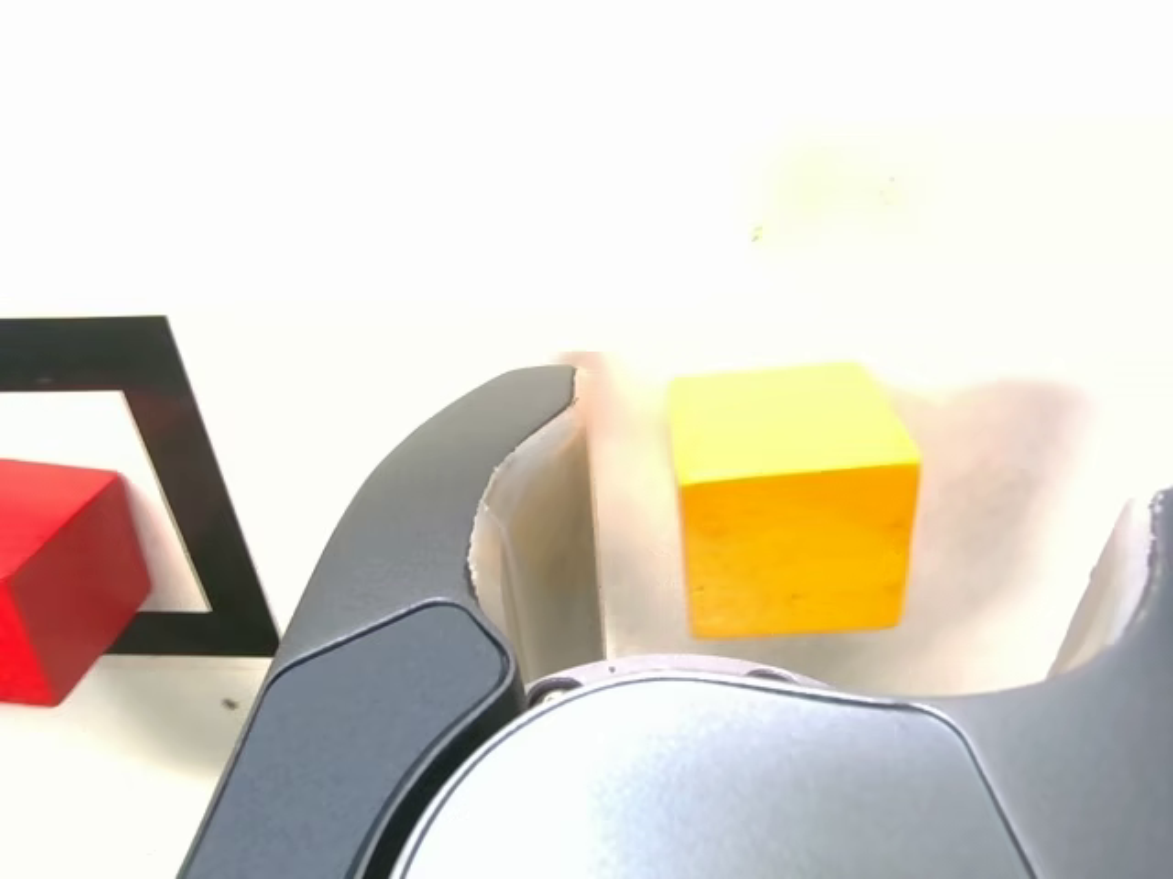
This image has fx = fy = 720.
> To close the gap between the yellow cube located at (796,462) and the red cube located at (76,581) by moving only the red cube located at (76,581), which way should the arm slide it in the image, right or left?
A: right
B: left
A: right
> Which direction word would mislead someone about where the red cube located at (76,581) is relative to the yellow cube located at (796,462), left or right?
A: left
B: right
B: right
